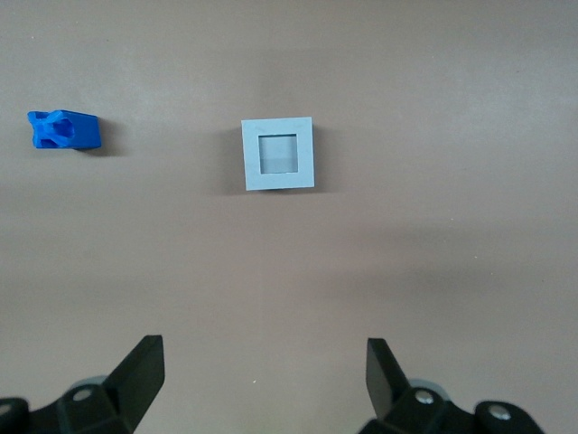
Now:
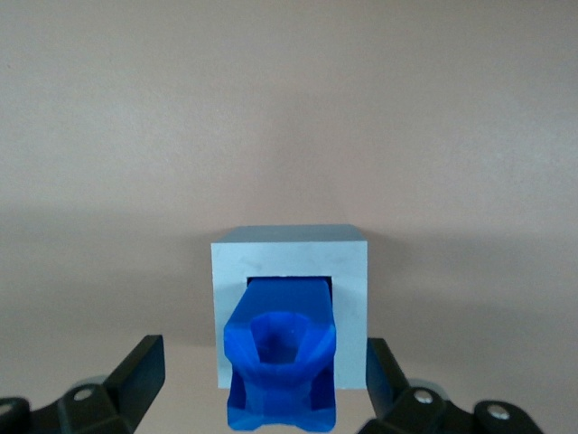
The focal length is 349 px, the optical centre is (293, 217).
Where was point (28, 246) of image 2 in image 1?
[130, 146]
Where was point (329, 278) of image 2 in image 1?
[295, 134]
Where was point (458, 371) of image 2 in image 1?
[367, 196]
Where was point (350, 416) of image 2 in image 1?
[314, 226]
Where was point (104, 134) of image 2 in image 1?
[170, 79]
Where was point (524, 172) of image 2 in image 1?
[392, 87]
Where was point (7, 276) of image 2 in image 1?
[119, 164]
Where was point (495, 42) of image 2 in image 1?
[373, 20]
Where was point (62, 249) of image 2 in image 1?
[150, 146]
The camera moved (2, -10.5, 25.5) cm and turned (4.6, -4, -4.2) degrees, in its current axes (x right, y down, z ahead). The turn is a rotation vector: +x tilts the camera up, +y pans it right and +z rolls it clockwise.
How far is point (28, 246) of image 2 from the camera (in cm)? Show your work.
In image 1: (130, 146)
Lens distortion: small
With the camera's turn undone = (130, 146) rotated by (-4.6, 4, 4.2) degrees = (165, 166)
Shift in x = 165 - 28 = 137 px
Pixels from centre = 165 - 293 = -128 px
Depth = (focal length * move right - pixels from centre * move ahead) / shift = (349 * 2 - (-128) * 25.5) / 137 = (698 - (-3264)) / 137 = 3962 / 137 = 28.9 cm
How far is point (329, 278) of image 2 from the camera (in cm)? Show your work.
In image 1: (295, 134)
Lens distortion: small
With the camera's turn undone = (295, 134) rotated by (-4.6, 4, 4.2) degrees = (324, 164)
Shift in y = 164 - 278 = -114 px
Pixels from centre = 164 - 217 = -53 px
Depth = (focal length * move down - pixels from centre * move ahead) / shift = (349 * (-10.5) - (-53) * 25.5) / (-114) = (-3664.5 - (-1351.5)) / (-114) = -2313 / (-114) = 20.3 cm
